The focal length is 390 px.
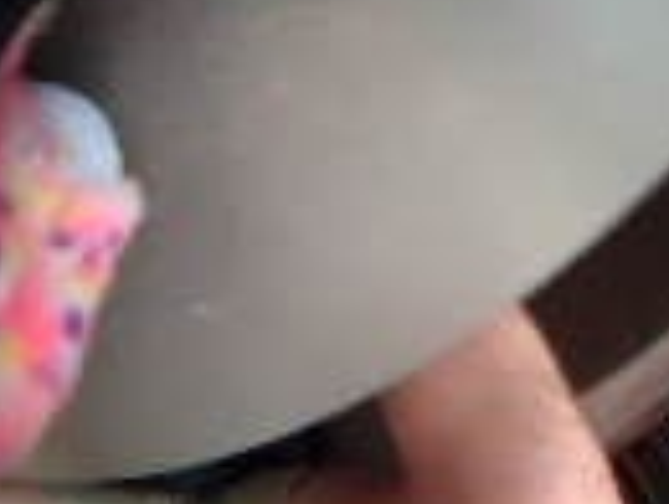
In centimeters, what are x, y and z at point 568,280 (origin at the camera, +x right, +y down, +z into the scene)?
(32.6, 5.1, 48.9)

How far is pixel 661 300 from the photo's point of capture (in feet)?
1.28

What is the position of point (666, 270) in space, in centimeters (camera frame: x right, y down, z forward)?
(43.4, 4.3, 39.7)

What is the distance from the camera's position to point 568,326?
0.47m

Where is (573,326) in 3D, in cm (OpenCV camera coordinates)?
(31.5, 11.5, 46.4)

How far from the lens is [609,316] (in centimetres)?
43.4

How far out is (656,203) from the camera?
16.87 inches

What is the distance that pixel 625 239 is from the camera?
449mm

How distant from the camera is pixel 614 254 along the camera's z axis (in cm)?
45.6

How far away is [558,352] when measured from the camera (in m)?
0.46

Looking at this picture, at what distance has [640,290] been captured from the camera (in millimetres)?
414

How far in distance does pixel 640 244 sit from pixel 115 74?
59.4cm

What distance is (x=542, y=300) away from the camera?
0.51 m
